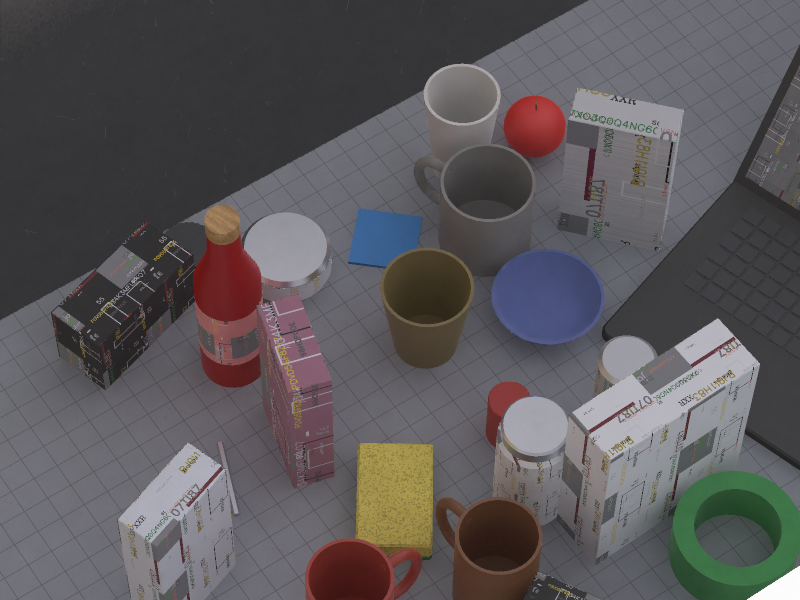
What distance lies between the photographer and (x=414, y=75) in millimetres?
3122

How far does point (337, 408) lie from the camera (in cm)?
248.6

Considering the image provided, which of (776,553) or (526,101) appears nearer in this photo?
(776,553)

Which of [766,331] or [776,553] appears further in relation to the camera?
[766,331]

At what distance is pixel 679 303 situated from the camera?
2.54 m

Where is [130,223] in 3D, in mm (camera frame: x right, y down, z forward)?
(-295, -84, 2998)

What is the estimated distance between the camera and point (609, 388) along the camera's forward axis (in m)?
2.28

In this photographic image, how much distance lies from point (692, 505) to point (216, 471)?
42.8 centimetres

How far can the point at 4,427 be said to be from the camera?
2473mm

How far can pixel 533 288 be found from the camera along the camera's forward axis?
2552mm

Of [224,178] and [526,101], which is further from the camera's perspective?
[224,178]

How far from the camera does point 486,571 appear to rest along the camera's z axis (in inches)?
89.71

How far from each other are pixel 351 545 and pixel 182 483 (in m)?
0.16

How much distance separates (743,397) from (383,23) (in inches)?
32.97

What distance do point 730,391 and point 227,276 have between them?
0.44 meters

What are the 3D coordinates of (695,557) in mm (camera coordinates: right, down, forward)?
(254, 222, 2354)

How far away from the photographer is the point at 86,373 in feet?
8.19
